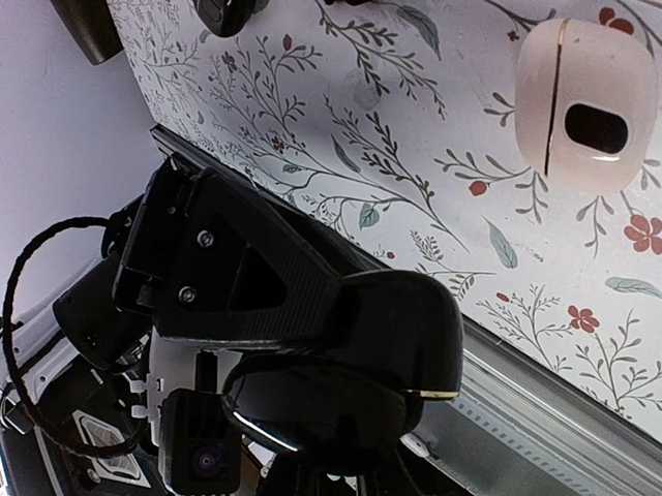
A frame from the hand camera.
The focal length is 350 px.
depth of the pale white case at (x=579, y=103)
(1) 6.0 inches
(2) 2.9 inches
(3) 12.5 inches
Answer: (2)
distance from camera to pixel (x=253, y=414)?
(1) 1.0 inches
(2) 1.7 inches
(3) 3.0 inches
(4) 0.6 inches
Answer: (3)
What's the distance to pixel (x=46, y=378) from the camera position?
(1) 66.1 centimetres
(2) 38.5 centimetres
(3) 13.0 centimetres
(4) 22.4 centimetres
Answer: (4)
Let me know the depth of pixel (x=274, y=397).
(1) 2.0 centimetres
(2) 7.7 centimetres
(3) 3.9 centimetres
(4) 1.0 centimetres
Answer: (2)
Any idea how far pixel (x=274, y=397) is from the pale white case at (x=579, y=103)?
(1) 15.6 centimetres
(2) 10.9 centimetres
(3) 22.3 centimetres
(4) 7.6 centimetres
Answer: (2)
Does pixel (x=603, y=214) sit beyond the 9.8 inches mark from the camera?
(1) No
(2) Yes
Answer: (1)
